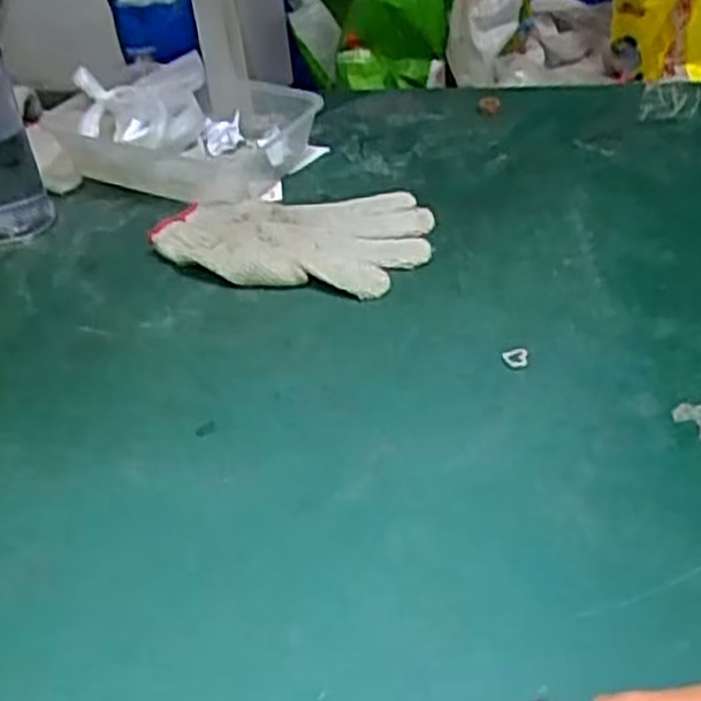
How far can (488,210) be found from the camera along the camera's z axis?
67.6cm

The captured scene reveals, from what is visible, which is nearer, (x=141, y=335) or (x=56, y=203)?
(x=141, y=335)

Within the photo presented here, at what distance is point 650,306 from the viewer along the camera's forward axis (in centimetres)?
55.2

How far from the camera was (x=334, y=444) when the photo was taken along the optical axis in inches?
19.06

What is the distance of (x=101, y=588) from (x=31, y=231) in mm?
410

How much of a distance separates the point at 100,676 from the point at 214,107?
2.025 ft

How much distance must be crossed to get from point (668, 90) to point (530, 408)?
468 millimetres

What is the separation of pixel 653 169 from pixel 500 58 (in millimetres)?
1025

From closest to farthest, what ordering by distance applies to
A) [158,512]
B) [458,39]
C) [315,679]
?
[315,679], [158,512], [458,39]

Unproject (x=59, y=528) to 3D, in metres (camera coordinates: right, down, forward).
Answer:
(-0.153, 0.094, 0.453)

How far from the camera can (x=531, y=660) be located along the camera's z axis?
0.36 metres

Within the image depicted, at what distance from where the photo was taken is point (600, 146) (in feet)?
2.45

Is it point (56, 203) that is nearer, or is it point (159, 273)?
point (159, 273)

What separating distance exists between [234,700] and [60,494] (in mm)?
170

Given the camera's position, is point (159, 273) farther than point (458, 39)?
No

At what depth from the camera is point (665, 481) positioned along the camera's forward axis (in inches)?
17.15

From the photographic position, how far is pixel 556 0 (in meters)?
1.86

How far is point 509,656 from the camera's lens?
0.36 metres

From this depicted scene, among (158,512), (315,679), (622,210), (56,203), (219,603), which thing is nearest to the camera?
(315,679)

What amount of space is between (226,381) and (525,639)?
24.7 cm

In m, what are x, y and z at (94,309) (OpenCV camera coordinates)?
(-0.185, -0.030, 0.625)

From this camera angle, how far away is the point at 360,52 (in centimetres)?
190.2

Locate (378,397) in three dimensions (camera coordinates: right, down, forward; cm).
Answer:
(1.6, 2.8, 51.6)
